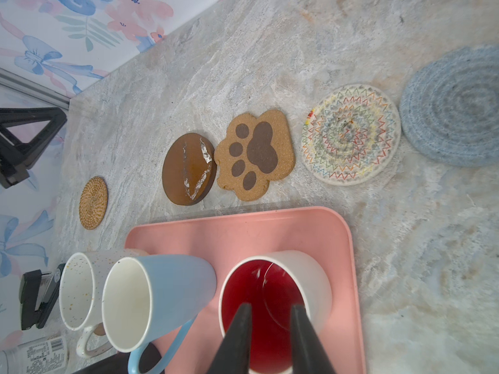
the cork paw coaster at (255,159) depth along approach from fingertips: 9 inches
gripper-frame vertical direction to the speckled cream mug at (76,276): Down
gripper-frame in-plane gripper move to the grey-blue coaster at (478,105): 7 inches right, 3 inches up
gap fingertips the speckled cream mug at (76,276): 14 inches
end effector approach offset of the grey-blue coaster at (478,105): 6 inches
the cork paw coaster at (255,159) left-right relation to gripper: Left
